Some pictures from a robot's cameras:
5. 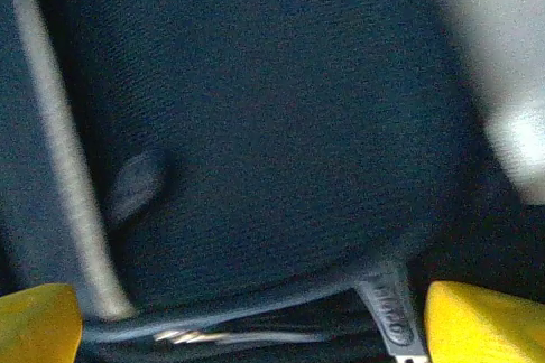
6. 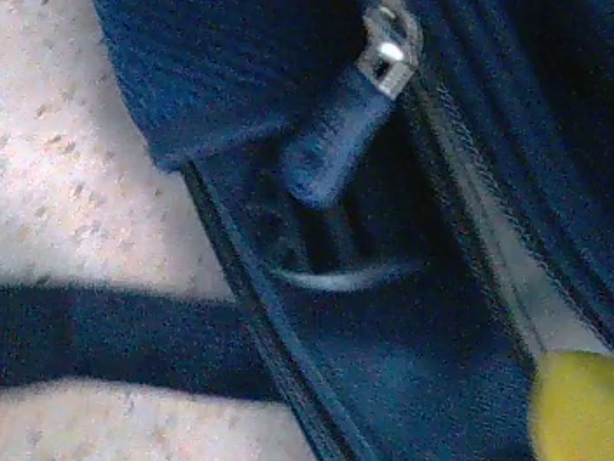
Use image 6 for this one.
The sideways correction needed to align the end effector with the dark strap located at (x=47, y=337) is 4.5 cm to the left.
